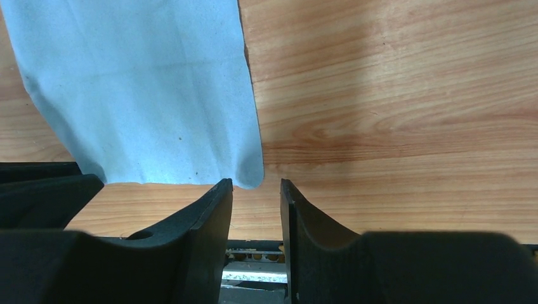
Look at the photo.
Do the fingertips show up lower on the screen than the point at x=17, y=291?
No.
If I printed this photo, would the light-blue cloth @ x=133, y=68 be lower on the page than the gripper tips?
No.
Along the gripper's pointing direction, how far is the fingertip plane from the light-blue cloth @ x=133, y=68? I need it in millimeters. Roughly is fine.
42 mm.
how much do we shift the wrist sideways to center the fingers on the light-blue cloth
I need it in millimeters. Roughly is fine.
Left 63 mm.
